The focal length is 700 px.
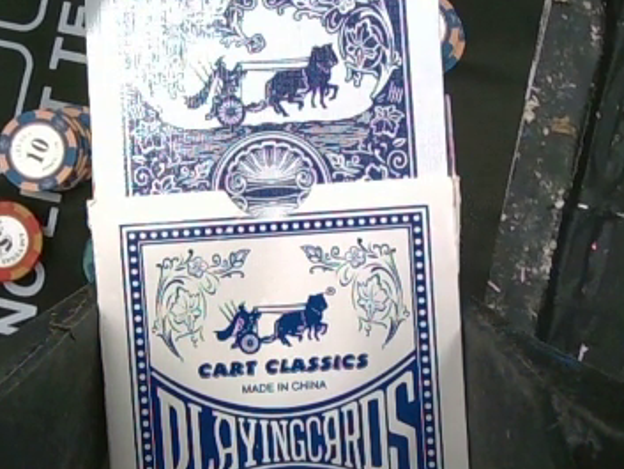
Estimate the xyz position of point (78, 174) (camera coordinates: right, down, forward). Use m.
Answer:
(-0.116, -0.030, 0.340)

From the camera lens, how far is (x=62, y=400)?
9.5 cm

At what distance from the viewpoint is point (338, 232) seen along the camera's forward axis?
0.122 meters

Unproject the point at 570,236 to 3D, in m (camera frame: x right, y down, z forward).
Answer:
(0.134, 0.001, 0.363)

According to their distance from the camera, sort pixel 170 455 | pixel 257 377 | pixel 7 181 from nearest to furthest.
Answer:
1. pixel 170 455
2. pixel 257 377
3. pixel 7 181

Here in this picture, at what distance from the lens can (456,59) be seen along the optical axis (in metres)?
0.356

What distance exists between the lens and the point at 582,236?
14.28 inches

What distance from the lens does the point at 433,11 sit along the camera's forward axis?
12.3 centimetres

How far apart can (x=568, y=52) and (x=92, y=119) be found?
0.307 meters

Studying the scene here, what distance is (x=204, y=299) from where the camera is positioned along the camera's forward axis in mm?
121

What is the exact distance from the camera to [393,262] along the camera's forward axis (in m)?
0.122

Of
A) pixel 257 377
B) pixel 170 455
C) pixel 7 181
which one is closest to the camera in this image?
pixel 170 455

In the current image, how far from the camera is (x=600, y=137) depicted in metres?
0.363

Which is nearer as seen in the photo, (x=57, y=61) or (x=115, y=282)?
(x=115, y=282)

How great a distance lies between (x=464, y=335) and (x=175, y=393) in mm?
56

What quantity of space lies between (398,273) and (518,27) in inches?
10.97

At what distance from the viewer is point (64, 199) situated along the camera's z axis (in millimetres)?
356

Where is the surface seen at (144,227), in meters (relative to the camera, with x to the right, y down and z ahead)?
(-0.030, -0.001, 0.122)

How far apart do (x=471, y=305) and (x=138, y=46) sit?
75 mm

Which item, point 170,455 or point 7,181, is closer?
point 170,455

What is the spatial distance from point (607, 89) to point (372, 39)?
28.3 cm

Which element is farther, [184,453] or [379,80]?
[379,80]

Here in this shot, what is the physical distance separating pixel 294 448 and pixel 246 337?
2.1 centimetres
